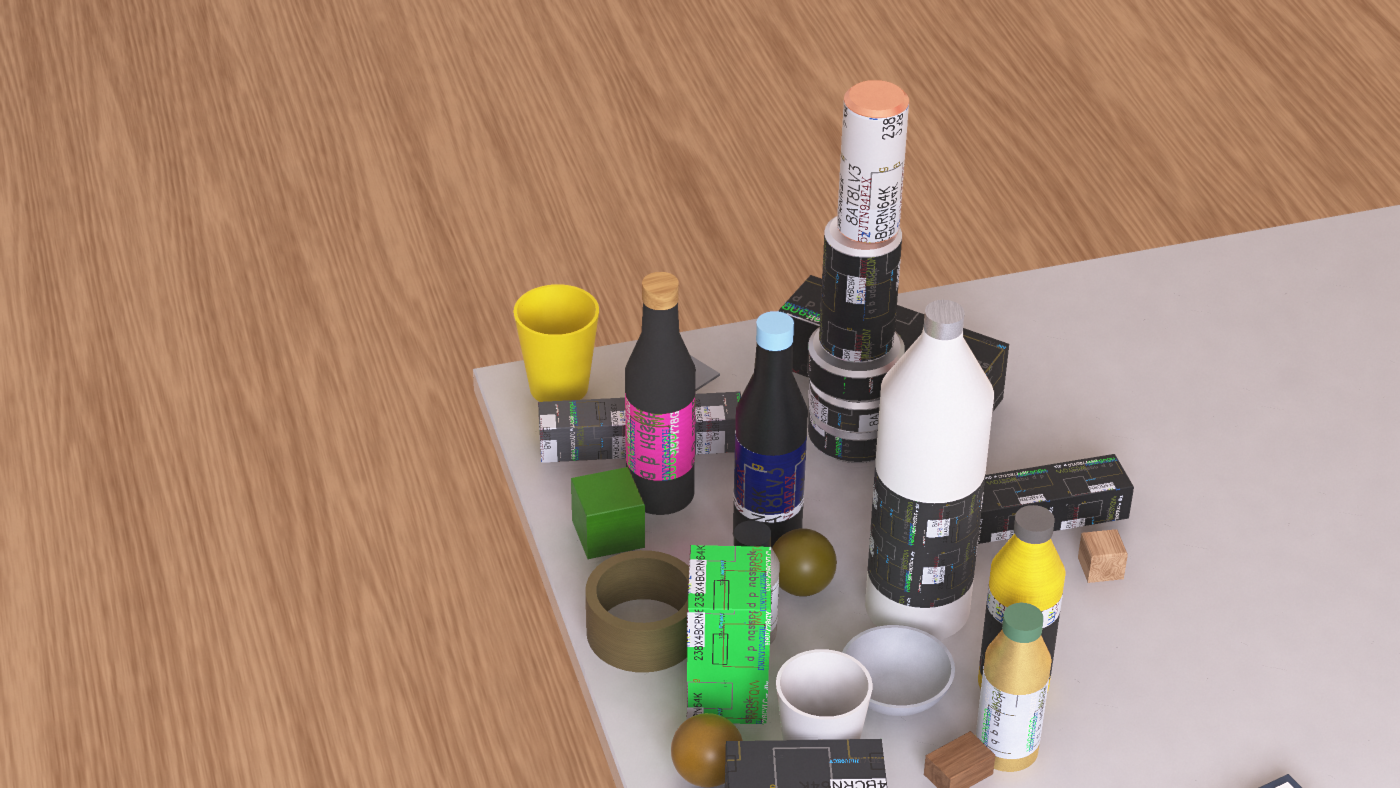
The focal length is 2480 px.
Q: Distance between the bottle at [771, 434] and the cup at [823, 696] please
A: about 0.23 m
Q: What's the z-distance of the block at [960, 763] from the camera?
A: about 1.91 m
Q: Would you say the cup at [823, 696] lies more than 4 m from where the camera is? (Y/N)
A: N
